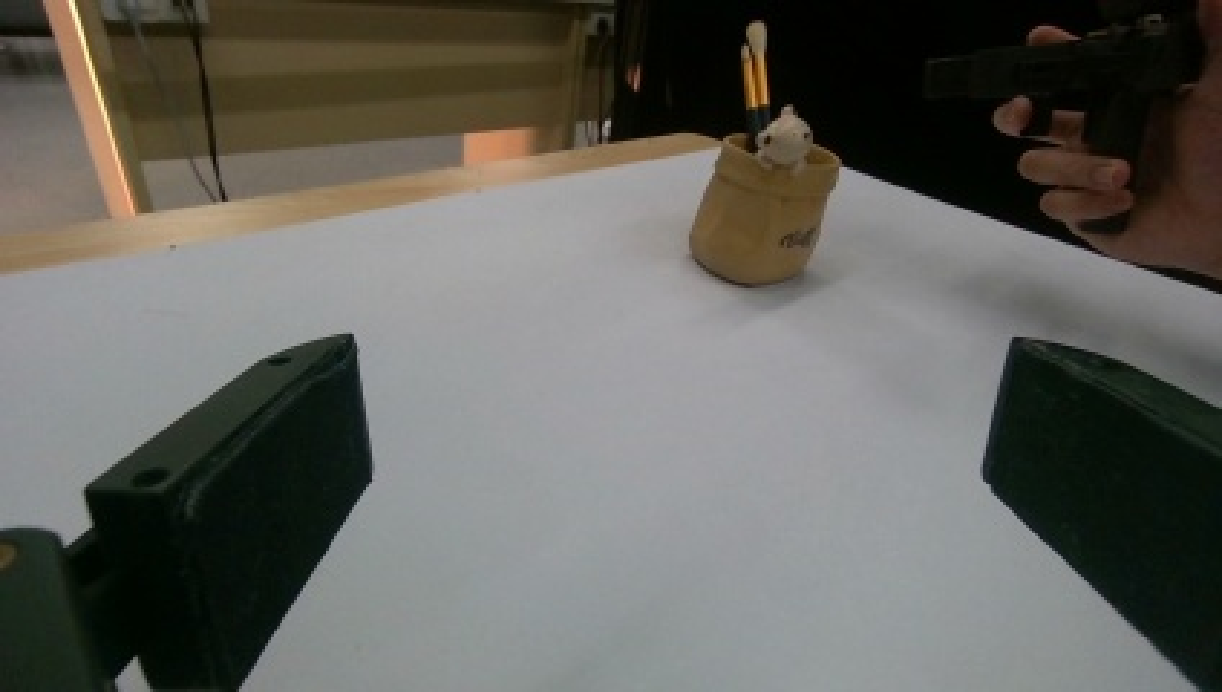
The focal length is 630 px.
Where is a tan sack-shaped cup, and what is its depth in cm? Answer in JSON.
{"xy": [756, 226], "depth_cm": 37.2}
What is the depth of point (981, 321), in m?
0.399
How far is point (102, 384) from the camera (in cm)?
23.8
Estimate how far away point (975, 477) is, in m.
0.270
